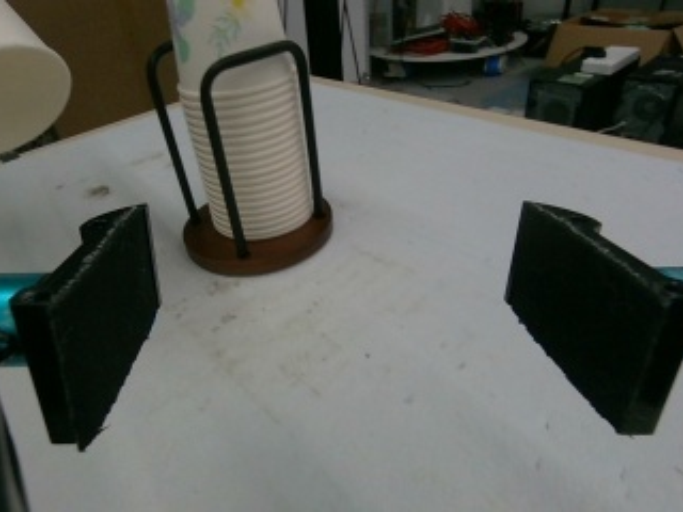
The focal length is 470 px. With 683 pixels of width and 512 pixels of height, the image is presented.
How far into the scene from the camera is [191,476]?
0.605ft

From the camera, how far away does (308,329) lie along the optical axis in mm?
250

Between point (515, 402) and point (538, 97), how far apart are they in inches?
57.92

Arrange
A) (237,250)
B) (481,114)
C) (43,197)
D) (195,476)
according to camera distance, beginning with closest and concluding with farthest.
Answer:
(195,476) → (237,250) → (43,197) → (481,114)

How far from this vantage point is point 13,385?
22.7 centimetres

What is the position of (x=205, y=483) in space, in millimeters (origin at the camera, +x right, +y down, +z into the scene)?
(-55, 92, 182)

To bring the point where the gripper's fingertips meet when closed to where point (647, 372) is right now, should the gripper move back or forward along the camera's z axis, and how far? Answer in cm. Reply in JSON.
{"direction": "back", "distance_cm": 4.0}

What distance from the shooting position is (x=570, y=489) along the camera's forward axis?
0.177 m

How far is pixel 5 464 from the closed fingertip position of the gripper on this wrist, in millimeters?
77

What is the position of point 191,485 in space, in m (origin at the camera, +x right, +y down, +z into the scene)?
(-0.061, 0.093, 0.182)

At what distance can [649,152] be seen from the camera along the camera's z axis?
39.6 centimetres

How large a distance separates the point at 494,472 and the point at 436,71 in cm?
284.3

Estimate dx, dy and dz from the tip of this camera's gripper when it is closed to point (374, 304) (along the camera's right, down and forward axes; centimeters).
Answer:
(2.0, 2.1, 15.0)

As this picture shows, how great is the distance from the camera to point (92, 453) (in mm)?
194

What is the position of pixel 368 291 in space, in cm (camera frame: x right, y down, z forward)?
(1.5, 2.0, 27.2)

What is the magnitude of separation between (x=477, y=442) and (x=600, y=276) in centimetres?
13.2

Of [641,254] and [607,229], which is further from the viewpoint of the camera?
[607,229]

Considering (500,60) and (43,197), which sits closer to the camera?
(43,197)

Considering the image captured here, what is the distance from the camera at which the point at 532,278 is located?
0.104 metres

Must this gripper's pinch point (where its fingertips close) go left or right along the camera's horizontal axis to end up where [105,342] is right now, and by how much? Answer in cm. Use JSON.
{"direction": "left", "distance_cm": 3.8}

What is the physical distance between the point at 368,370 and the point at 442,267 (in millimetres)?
91

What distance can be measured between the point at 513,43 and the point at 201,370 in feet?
9.417

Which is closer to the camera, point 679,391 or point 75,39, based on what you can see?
point 679,391

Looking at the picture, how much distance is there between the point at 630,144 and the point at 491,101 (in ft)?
6.606

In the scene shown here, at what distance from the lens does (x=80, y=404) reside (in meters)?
0.067

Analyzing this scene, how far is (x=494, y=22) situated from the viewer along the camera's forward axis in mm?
2774

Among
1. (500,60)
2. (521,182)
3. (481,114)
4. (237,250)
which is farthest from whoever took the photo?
(500,60)
